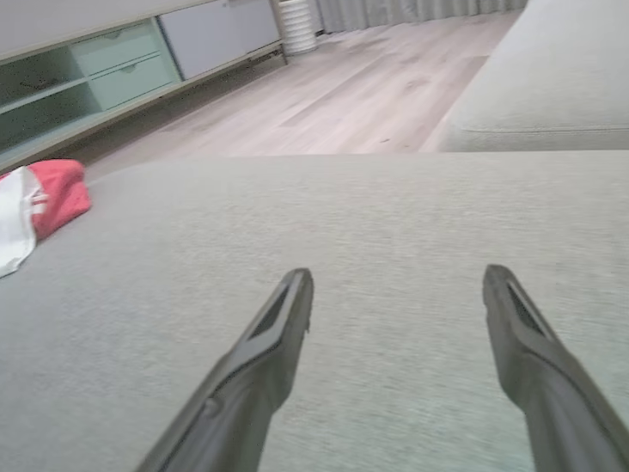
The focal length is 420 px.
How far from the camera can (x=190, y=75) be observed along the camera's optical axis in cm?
239.6

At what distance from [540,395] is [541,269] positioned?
0.154 m

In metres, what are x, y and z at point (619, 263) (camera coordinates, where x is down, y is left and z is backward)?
(0.013, -0.151, -0.187)

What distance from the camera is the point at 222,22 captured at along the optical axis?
2.540m

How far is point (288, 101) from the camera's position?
7.247 ft

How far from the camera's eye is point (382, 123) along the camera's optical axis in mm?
1591

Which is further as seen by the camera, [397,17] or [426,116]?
[397,17]

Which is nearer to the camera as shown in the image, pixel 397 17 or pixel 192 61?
pixel 192 61

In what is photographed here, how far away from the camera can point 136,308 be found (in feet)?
0.934

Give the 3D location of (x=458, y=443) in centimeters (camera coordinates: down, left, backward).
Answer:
(7.6, -5.2, -14.6)

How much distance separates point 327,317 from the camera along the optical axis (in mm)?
220

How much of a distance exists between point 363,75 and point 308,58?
3.114ft

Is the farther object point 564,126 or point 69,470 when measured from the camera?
point 564,126

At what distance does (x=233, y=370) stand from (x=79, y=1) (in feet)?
9.019

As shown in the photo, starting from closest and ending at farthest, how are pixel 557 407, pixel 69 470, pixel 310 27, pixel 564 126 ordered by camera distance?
1. pixel 557 407
2. pixel 69 470
3. pixel 564 126
4. pixel 310 27

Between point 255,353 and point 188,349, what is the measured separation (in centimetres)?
16.7

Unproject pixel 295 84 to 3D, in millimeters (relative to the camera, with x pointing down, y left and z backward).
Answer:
(-855, 103, -2476)

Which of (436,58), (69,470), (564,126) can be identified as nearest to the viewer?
(69,470)

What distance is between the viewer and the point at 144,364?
238 millimetres

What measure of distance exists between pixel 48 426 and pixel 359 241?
0.187m

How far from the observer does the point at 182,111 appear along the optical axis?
8.404ft

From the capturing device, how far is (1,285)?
0.377 m

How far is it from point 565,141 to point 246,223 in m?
0.372
